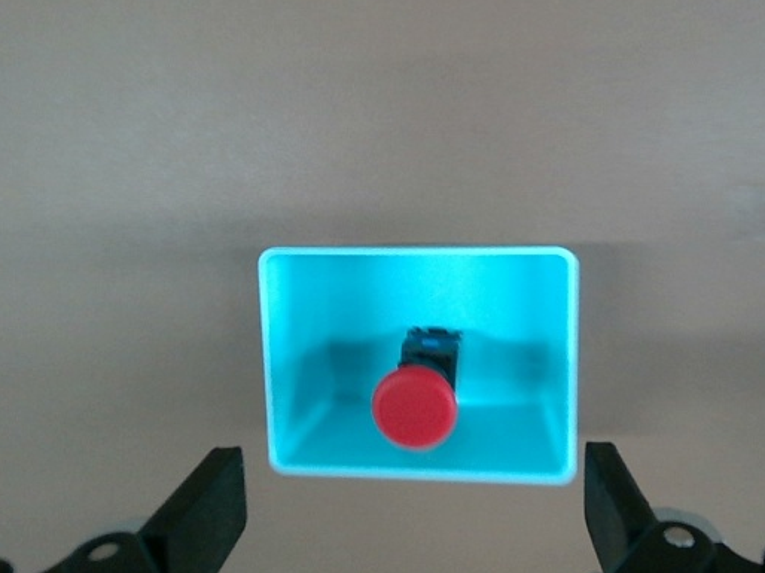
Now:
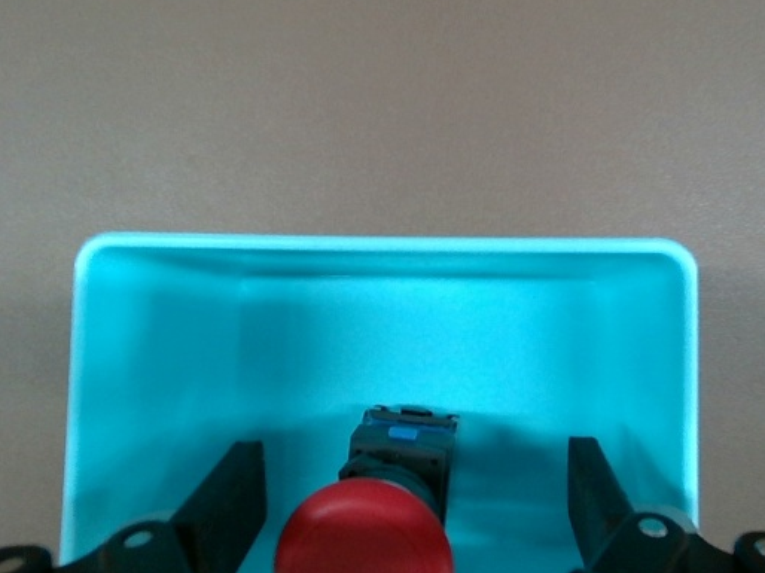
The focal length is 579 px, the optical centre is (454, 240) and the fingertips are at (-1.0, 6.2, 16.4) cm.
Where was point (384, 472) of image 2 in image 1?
[421, 363]
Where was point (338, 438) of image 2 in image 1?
[393, 346]
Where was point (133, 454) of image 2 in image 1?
[290, 359]
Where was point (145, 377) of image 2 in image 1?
[291, 318]
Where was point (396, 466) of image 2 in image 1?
[427, 359]
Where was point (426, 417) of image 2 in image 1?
[442, 333]
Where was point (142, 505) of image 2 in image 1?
[296, 385]
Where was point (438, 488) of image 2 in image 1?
[449, 371]
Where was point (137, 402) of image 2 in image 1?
[291, 331]
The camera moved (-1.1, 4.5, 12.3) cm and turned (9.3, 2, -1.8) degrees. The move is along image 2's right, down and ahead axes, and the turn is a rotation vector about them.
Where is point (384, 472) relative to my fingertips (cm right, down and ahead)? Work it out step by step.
In image 1: (421, 363)
Lens distortion: small
Corrected for the turn = (421, 363) rotated by (-9.3, -2, 1.8) degrees = (393, 465)
Disparity in x = 393 - 384 = 9 px, too small to triangulate
Estimated depth ≈ 14.1 cm
Right of the camera = (x - centre x) * depth / focal length = (384 - 454) * 14.1 / 579 = -1.7 cm
Down from the camera = (y - centre y) * depth / focal length = (472 - 240) * 14.1 / 579 = 5.6 cm
From the fingertips = (right, down, depth) - fingertips = (-1.7, 5.6, 14.1) - (-1.0, 6.2, 16.4) = (-0.7, -0.6, -2.3) cm
Between the fingers? yes
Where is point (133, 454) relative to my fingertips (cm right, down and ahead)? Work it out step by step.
In image 1: (290, 359)
Lens distortion: small
Corrected for the turn = (290, 359) rotated by (-9.3, -2, 1.8) degrees = (254, 457)
Disparity in x = 254 - 133 = 121 px
Pixels from centre = 254 - 454 = -200 px
Depth = (focal length * move right - pixels from centre * move ahead) / disparity = (579 * (-1.1) - (-200) * 12.3) / 121 = (-636.9 - (-2460)) / 121 = 1823.1 / 121 = 15.1 cm
Right of the camera = (x - centre x) * depth / focal length = (133 - 454) * 15.1 / 579 = -8.4 cm
Down from the camera = (y - centre y) * depth / focal length = (454 - 240) * 15.1 / 579 = 5.6 cm
From the fingertips = (right, down, depth) - fingertips = (-8.4, 5.6, 15.1) - (-1.0, 6.2, 16.4) = (-7.4, -0.6, -1.3) cm
Between the fingers? no
